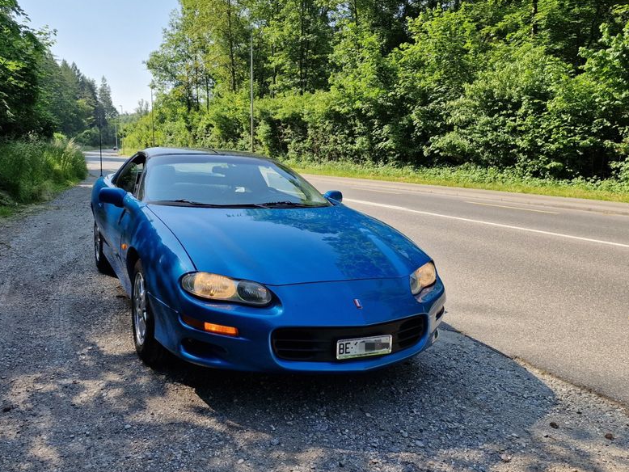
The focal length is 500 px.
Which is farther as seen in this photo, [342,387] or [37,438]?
[342,387]

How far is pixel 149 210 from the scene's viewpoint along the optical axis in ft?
11.8

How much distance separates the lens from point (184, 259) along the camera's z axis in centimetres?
282

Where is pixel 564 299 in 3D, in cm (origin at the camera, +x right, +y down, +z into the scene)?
(244, 63, 503)

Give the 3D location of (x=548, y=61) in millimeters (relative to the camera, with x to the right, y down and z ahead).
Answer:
(8375, -6284, 18620)

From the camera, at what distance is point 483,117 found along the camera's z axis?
66.3 ft

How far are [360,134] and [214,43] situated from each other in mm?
27650

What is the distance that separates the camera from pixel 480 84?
2013 cm

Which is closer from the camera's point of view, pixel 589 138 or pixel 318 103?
pixel 589 138

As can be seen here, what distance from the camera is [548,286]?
5486mm

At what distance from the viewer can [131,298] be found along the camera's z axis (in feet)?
11.4

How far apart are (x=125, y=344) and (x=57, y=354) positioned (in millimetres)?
459

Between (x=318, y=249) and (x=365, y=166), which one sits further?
(x=365, y=166)

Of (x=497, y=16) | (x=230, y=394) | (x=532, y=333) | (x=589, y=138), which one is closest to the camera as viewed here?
(x=230, y=394)

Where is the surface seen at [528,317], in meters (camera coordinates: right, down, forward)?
(1.87, 0.72, 4.49)

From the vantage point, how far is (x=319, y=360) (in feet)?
8.69

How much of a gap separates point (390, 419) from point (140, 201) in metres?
2.48

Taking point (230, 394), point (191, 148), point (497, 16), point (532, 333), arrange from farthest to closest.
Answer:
point (497, 16) > point (191, 148) > point (532, 333) > point (230, 394)

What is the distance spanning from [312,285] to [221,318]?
1.73 feet

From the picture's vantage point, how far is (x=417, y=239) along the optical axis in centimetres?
802

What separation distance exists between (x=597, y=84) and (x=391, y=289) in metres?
16.6

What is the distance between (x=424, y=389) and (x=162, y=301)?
1.67 m

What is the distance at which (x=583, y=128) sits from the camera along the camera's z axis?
1703cm
